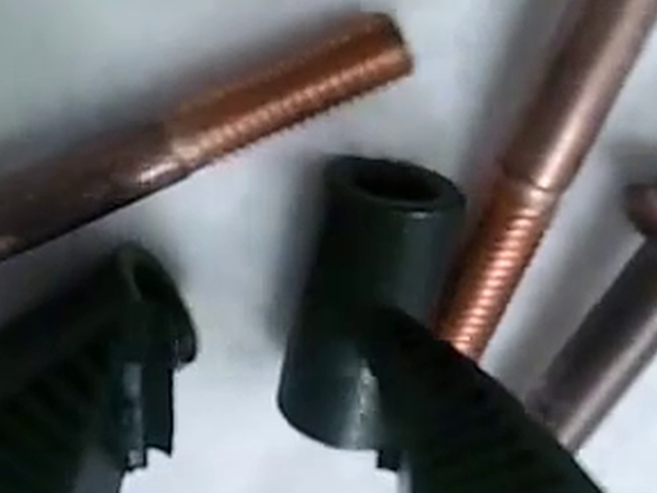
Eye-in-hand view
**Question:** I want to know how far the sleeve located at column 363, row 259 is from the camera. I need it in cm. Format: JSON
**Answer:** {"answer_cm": 12.2}

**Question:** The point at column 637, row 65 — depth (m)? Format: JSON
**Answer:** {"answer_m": 0.124}

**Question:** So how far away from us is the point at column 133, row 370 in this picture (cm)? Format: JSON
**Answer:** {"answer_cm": 11.8}

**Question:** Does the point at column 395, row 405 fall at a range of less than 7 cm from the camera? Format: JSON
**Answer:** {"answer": false}

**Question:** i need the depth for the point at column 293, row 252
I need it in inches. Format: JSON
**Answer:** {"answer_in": 5.2}

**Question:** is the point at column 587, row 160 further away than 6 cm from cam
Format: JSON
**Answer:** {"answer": true}

